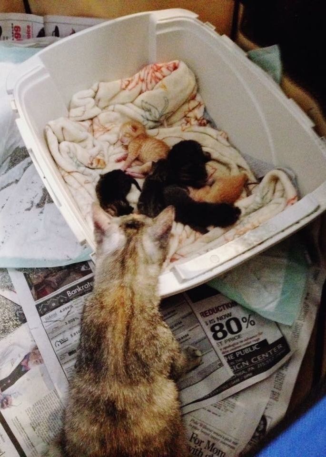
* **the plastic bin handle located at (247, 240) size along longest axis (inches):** 6.8
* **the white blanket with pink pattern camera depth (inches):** 34.7
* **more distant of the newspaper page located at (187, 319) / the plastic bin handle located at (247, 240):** newspaper page
